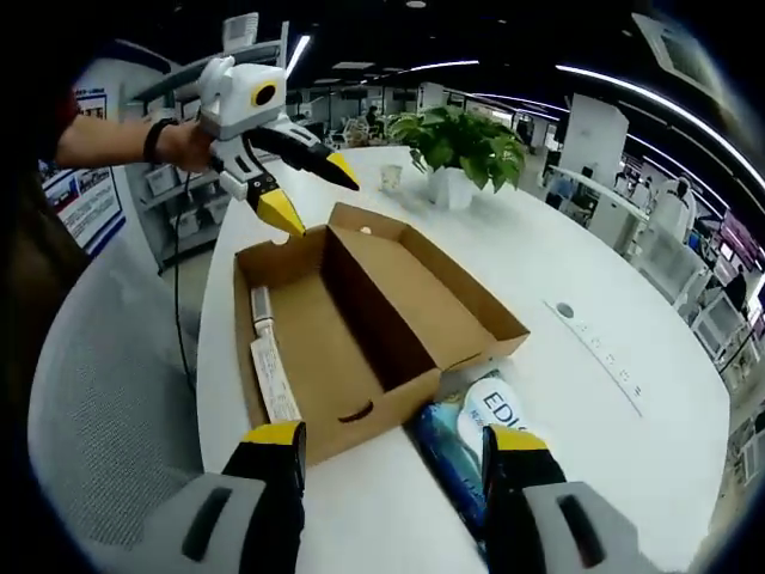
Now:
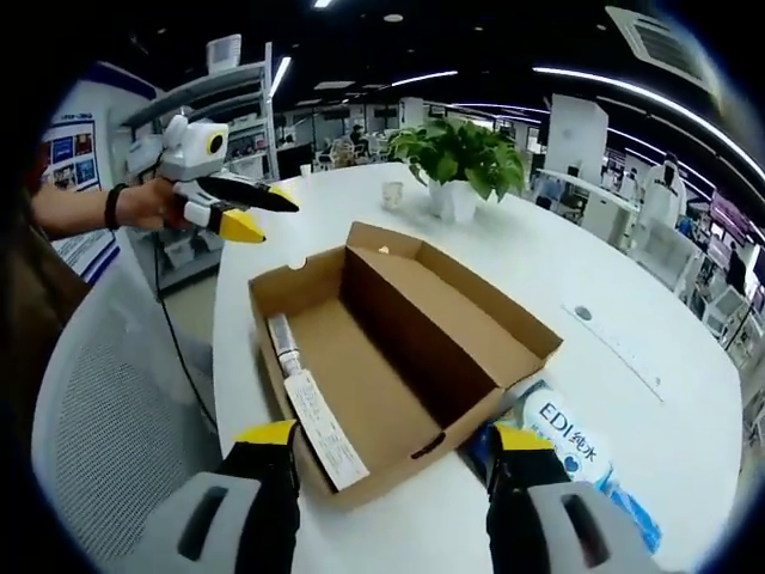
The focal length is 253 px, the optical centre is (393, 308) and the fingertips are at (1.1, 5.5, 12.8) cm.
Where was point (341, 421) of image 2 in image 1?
[292, 382]
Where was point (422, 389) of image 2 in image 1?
[379, 364]
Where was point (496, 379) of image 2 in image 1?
[436, 360]
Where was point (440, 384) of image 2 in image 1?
[395, 361]
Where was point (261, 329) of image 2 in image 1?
[241, 298]
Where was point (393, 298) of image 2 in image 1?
[360, 276]
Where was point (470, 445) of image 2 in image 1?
[415, 423]
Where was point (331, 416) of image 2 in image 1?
[284, 377]
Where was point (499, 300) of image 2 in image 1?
[468, 285]
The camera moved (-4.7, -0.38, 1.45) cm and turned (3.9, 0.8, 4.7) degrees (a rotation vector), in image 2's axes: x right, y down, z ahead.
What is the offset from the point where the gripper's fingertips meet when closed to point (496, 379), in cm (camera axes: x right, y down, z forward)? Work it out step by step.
Match in image 1: (436, 360)
Lens distortion: too large to triangulate
Depth ≈ 19.6 cm
Right of the camera ≈ 8.8 cm
Down from the camera ≈ 6.0 cm
Offset = (right, down, depth) - fingertips = (8.8, 6.0, 19.6) - (1.1, 5.5, 12.8) = (7.7, 0.5, 6.8) cm
Between the fingers? no
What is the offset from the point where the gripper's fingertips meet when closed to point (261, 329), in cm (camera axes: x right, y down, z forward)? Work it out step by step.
Match in image 1: (241, 298)
Lens distortion: too large to triangulate
Depth ≈ 26.9 cm
Right of the camera ≈ -15.6 cm
Down from the camera ≈ 2.4 cm
Offset = (right, down, depth) - fingertips = (-15.6, 2.4, 26.9) - (1.1, 5.5, 12.8) = (-16.7, -3.1, 14.1) cm
Between the fingers? no
